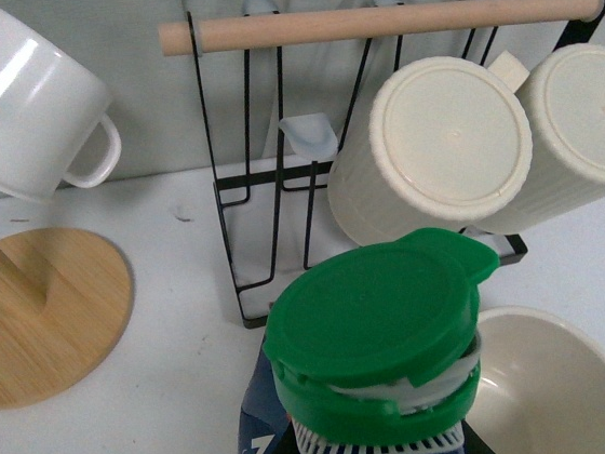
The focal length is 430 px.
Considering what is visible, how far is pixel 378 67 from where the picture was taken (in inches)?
11.45

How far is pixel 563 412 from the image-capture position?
0.223 m

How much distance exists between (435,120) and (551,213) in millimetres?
105

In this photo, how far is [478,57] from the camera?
0.976 ft

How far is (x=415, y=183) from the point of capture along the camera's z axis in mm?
175

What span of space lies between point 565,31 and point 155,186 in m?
0.309

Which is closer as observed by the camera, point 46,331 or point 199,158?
point 46,331

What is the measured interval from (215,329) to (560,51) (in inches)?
9.94

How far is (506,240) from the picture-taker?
0.338 m

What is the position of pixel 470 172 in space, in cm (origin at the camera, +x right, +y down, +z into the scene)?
(7.0, -2.3, 17.8)

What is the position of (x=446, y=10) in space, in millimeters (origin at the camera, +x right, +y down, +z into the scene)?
(71, -106, 212)

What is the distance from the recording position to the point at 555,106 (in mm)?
193

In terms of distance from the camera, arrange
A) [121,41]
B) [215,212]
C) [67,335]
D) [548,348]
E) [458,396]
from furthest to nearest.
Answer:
[215,212]
[67,335]
[121,41]
[548,348]
[458,396]

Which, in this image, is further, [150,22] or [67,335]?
[67,335]

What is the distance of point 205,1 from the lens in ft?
0.806

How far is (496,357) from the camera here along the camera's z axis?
247 mm

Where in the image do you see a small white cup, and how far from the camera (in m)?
(32, 114), 0.193 m
